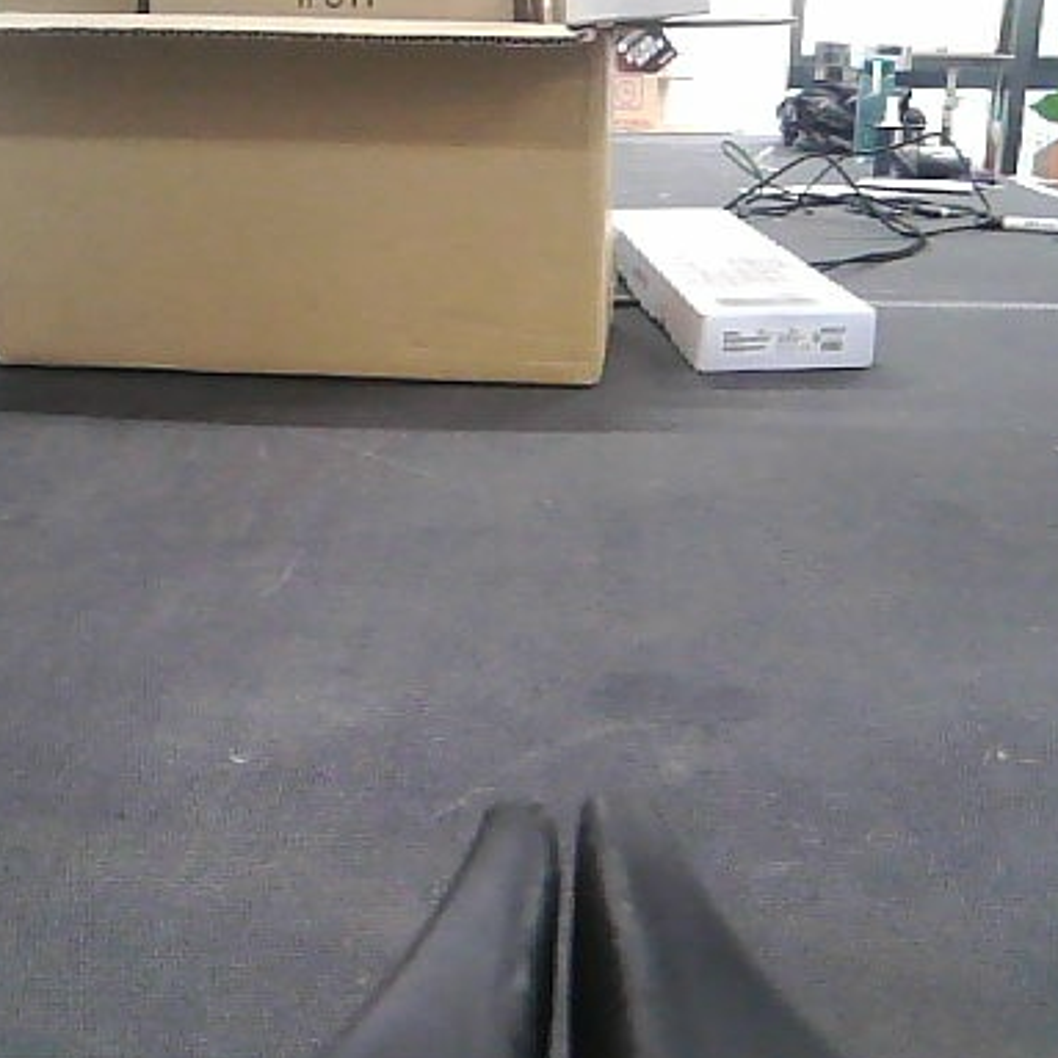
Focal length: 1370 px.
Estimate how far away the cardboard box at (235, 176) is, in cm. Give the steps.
Real size ≈ 25.4 cm
Edge pixels: (231, 370), (239, 17)
Size in pixels = √((239 - 231)² + (370 - 17)²) = 353 px
Distance from the camera = focal length × real size / size in pixels = 1370 × 25.4 / 353 = 98.6 cm
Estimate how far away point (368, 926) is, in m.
0.407
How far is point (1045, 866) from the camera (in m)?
0.440
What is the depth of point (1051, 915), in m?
0.416
